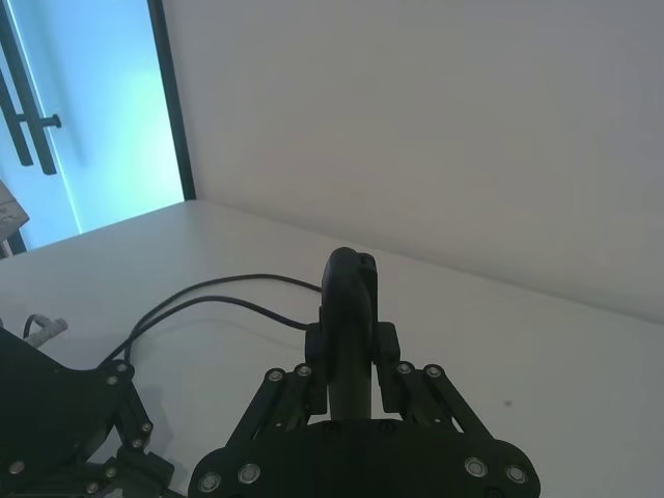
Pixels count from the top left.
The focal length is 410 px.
Could you estimate how far the bright doorway is from the camera? If something is missing from the image, reply none.
=> Approx. 106.0 cm.
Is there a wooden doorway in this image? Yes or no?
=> No.
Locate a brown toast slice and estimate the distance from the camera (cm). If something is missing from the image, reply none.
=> none
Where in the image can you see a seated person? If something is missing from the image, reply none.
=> none
